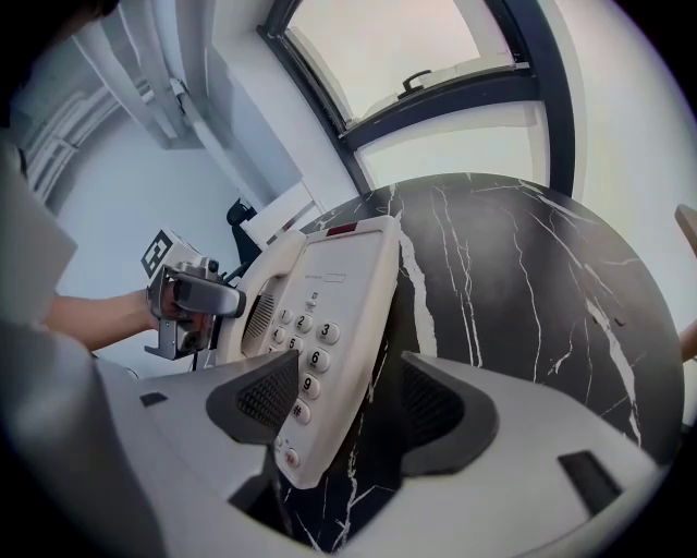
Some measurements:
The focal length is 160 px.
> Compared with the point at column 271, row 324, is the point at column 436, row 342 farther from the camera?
nope
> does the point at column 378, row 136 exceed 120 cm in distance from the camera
nope
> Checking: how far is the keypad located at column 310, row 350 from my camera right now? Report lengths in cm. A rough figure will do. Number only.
11
